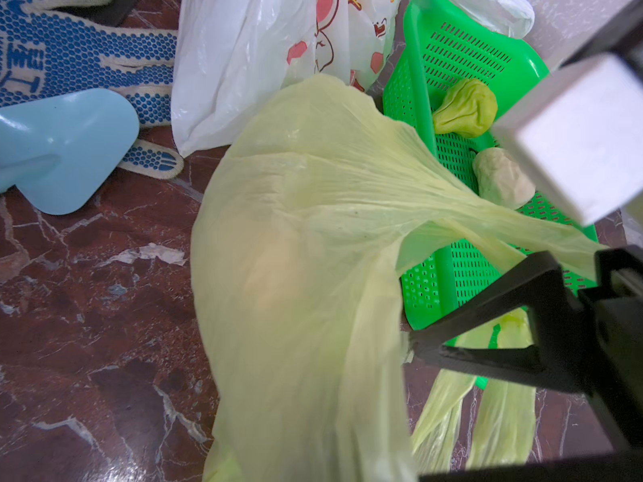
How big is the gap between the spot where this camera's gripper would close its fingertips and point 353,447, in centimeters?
3.1

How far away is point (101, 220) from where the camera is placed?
0.690ft

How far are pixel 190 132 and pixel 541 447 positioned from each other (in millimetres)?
532

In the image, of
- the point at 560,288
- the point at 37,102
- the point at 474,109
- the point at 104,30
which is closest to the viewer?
the point at 560,288

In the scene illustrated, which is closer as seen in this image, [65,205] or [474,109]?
[65,205]

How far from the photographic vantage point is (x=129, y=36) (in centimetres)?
23.4

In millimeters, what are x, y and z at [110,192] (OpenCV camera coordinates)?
(-162, -35, 216)

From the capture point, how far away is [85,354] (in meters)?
0.193

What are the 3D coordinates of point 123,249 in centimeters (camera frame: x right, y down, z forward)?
(-14.9, 0.6, 21.2)

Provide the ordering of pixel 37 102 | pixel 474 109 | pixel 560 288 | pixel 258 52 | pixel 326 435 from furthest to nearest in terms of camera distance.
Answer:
pixel 474 109 > pixel 37 102 > pixel 258 52 > pixel 560 288 > pixel 326 435

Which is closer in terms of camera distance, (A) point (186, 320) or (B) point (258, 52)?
(B) point (258, 52)

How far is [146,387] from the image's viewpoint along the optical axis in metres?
0.202

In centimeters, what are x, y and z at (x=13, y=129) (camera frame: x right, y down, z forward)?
(-20.4, -6.9, 18.9)

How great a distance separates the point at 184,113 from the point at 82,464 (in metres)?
0.226

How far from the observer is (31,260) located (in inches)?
7.53

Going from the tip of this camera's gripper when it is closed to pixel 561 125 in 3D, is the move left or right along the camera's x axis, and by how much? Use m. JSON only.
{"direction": "right", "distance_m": 0.048}

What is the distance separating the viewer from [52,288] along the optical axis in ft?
0.633

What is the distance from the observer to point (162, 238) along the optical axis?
22.4 cm

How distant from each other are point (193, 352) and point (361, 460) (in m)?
0.193

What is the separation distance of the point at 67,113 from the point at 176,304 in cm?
14.8

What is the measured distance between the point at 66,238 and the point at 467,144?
47.2 cm

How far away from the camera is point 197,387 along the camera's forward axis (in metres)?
0.214

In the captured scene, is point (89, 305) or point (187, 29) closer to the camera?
point (187, 29)

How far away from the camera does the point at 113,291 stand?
0.205 meters

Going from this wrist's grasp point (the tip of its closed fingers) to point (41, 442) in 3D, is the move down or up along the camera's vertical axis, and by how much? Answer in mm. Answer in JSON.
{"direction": "down", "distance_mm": 67}

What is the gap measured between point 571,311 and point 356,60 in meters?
0.250

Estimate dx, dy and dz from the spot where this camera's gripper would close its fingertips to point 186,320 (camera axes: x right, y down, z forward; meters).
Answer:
(-0.111, 0.009, 0.124)
